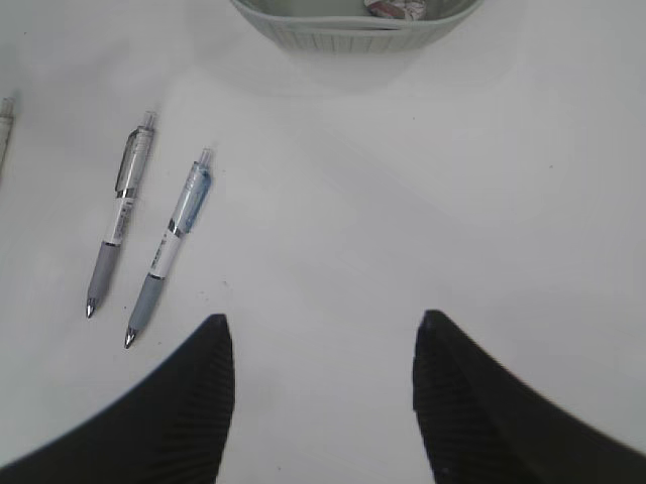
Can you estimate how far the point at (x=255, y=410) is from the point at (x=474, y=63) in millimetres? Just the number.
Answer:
290
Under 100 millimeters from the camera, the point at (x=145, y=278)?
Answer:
no
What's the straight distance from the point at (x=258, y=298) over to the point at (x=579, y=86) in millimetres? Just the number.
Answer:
268
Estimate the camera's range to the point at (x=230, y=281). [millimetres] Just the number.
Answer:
354
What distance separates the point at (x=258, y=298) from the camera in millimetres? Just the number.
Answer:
354
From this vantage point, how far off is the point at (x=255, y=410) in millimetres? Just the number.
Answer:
358
